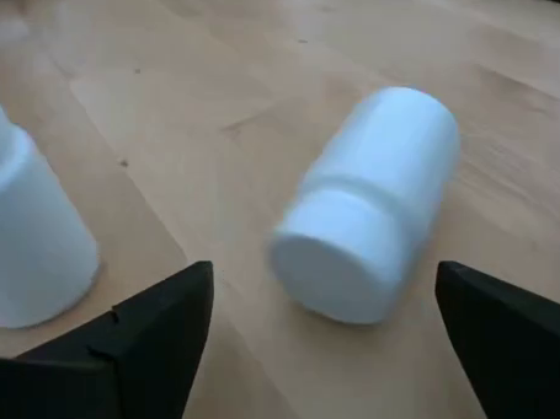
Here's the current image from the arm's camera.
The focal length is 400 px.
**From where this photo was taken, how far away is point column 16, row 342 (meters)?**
0.119 m.

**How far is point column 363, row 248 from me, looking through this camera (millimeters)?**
93 mm.

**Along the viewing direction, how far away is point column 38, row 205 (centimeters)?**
10.6 cm.

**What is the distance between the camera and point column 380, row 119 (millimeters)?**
117 mm.

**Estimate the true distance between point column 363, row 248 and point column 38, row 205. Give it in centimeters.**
8.5 cm.

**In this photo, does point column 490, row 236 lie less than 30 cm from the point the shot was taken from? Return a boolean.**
True

